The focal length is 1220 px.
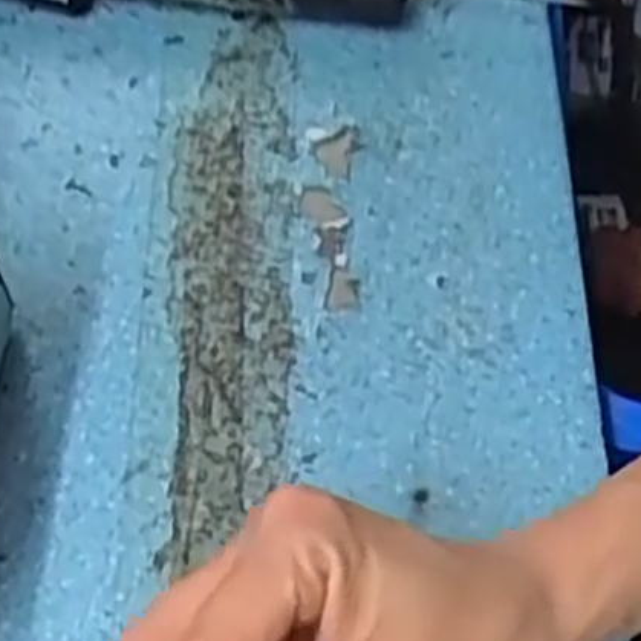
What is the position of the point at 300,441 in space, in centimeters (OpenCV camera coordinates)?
(-0.6, 3.7, 36.8)

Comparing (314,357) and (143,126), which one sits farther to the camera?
(143,126)

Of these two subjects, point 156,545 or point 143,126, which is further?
point 143,126

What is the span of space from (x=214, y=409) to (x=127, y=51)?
15.1cm

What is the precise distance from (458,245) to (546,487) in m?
0.089

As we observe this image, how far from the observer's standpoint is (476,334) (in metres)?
0.386

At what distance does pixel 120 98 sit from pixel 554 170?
0.155 meters

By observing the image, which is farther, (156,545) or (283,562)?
(156,545)

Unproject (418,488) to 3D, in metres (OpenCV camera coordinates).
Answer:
(0.029, 0.050, 0.359)

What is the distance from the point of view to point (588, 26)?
2.108ft

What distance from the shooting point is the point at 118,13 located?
1.515 ft

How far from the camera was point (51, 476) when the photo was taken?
1.193ft

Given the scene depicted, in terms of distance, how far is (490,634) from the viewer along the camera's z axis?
27.2 cm

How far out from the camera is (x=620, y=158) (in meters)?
0.637

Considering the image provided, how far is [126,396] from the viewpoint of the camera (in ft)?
1.238

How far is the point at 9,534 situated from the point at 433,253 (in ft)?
0.526

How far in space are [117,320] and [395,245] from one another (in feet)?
0.308

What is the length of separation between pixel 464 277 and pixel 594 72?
29.1 cm

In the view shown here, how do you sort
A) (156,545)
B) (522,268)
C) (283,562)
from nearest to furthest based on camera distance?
(283,562) < (156,545) < (522,268)

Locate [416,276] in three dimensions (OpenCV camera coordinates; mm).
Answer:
(31, -14, 398)

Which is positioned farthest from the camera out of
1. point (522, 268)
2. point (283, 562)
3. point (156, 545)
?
point (522, 268)

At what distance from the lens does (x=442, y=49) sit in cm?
44.9

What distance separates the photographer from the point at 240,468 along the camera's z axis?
0.365 m
